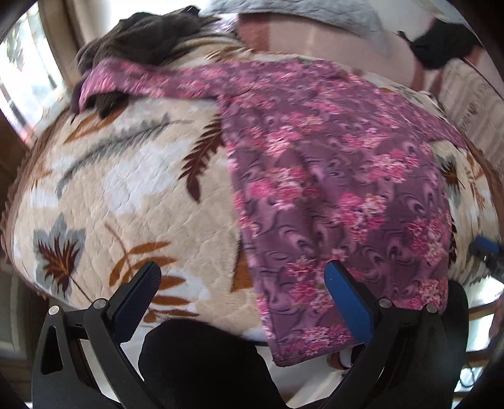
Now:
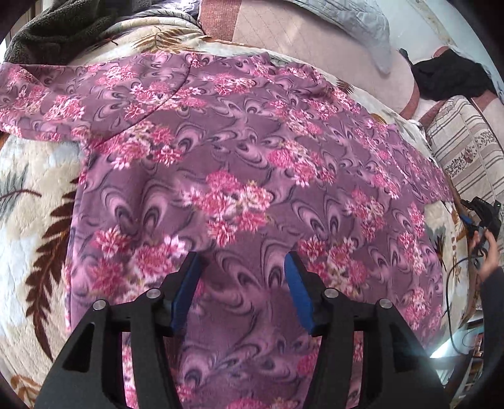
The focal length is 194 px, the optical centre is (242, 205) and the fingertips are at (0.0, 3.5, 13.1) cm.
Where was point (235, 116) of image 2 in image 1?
[292, 91]
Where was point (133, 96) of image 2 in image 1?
[233, 82]
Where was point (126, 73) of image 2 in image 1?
[219, 72]
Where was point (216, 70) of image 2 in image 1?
[272, 69]
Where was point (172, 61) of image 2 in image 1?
[242, 66]
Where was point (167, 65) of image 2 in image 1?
[240, 68]
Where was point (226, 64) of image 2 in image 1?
[276, 66]
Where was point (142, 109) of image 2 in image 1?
[243, 88]
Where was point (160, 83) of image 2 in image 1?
[244, 77]
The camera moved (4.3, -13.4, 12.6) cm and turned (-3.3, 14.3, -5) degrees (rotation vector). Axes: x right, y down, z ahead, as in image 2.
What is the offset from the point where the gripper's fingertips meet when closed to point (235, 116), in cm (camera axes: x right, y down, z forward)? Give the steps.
Match in image 1: (292, 91)
Lens distortion: too large to triangulate
Depth ≈ 18.5 cm
Right of the camera ≈ -0.8 cm
Down from the camera ≈ -9.2 cm
Offset = (right, down, depth) − fingertips = (-0.8, -9.2, 18.5) − (0.0, 3.5, 13.1) = (-0.8, -12.7, 5.4) cm
Between the fingers? no
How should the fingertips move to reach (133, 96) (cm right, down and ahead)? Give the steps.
Match in image 1: (233, 82)
Lens distortion: too large to triangulate
Depth ≈ 15.2 cm
Right of the camera ≈ -11.2 cm
Down from the camera ≈ -11.2 cm
Offset = (right, down, depth) − fingertips = (-11.2, -11.2, 15.2) − (0.0, 3.5, 13.1) = (-11.2, -14.7, 2.1) cm
Between the fingers? no
